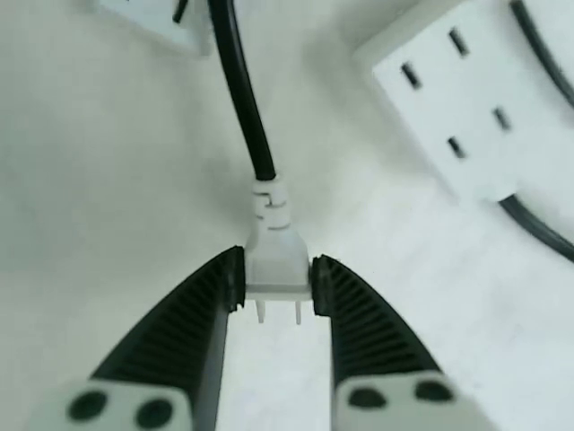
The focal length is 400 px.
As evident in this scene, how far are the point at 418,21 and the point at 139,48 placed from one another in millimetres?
76

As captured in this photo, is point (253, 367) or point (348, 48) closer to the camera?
point (348, 48)

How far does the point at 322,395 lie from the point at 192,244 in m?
0.09

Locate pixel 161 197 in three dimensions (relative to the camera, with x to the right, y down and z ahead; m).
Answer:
(-0.044, -0.006, 0.133)

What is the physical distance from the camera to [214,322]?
0.323ft

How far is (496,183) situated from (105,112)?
0.375 feet

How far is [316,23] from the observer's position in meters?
0.11

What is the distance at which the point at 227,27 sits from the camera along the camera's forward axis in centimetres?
9.2

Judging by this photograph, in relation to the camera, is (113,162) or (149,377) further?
(113,162)

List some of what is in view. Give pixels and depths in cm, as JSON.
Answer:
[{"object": "white outlet socket", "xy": [453, 111], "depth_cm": 10.1}, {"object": "white two-prong plug", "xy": [273, 256], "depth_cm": 12.0}]

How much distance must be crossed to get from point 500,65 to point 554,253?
0.08 meters

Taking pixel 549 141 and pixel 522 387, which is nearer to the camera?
pixel 549 141

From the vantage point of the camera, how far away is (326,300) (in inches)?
4.37

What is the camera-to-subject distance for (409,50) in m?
0.10

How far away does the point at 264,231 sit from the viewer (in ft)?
0.38

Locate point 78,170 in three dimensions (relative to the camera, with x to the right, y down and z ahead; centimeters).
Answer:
(-6.9, -1.5, 12.9)

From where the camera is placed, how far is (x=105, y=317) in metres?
0.15

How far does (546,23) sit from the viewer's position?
4.39 inches
